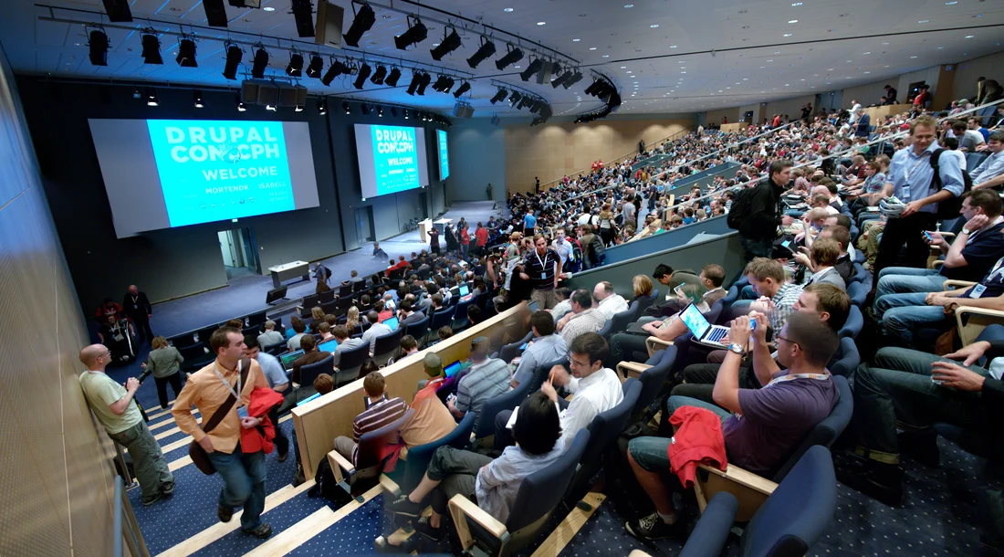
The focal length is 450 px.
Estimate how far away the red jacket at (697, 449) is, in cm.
202.7
